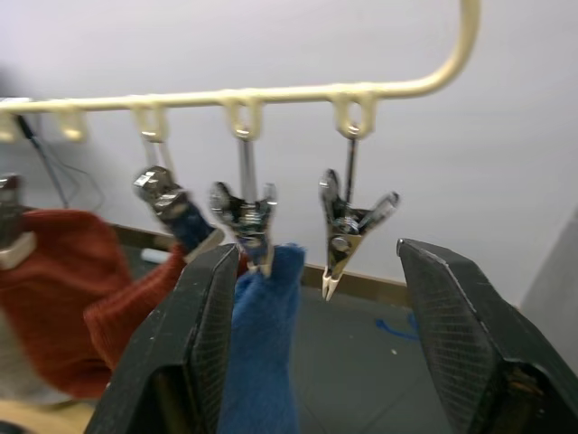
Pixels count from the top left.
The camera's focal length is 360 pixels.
**depth from camera for pixel [457, 270]**
approximately 0.078 m

**depth of pixel [151, 330]**
approximately 0.065 m

**Say whether pixel [454, 374] sits closer to the lens than pixel [419, 284] does. Reply YES or NO.**
YES

**distance from pixel [419, 284] to pixel [488, 369]?**
approximately 0.032 m

**Say the depth of pixel [470, 364].**
approximately 0.067 m

**Estimate the distance between the camera and pixel [518, 340].**
approximately 0.062 m

**Could you work out the distance between pixel [151, 330] and pixel [454, 374]?**
approximately 0.061 m

